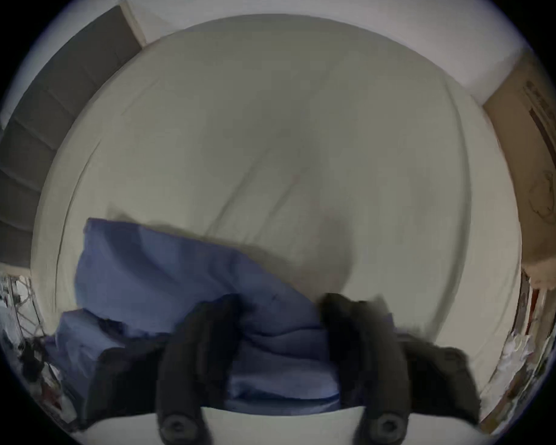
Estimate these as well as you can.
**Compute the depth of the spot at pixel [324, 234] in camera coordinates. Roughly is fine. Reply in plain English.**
Close to 0.11 m.

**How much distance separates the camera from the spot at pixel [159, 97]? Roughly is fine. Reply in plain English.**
About 0.14 m.

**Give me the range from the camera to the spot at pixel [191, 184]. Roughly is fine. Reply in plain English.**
About 0.12 m.

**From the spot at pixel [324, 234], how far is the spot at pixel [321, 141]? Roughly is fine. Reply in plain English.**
It's about 0.07 m.

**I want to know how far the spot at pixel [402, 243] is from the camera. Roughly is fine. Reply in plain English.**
Around 0.10 m.

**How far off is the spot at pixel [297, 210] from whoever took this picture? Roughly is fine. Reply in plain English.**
Around 0.11 m.

